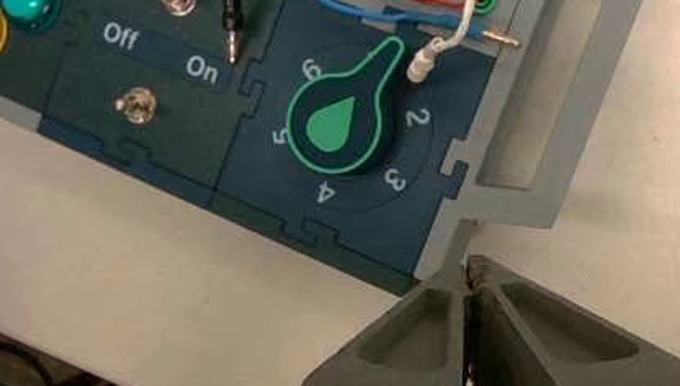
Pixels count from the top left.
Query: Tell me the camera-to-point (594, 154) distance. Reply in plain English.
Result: I'd say 332 mm.
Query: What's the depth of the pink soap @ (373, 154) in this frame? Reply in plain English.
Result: I can't answer that: there isn't a pink soap in the photo.
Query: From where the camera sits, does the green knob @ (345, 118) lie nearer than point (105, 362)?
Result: yes
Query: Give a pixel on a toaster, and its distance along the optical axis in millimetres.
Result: This photo doesn't show any toaster.
